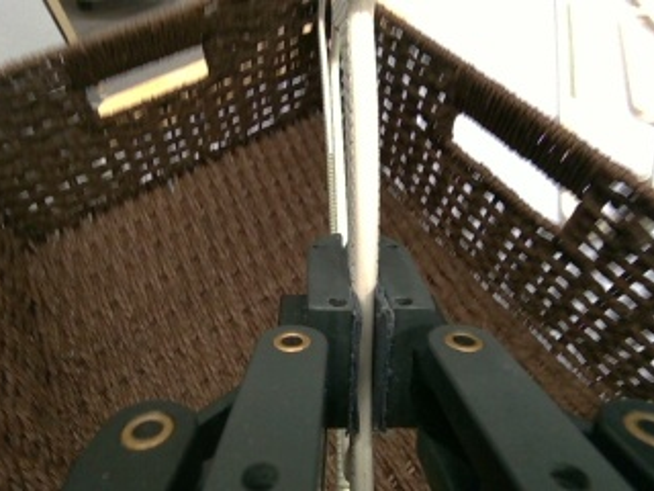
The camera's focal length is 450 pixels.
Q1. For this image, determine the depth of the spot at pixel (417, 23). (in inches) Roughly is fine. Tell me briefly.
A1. Its depth is about 18 in.

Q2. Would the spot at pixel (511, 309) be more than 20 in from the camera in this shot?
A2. no

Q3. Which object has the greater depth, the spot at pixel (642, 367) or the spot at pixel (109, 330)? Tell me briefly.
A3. The spot at pixel (109, 330) is farther.

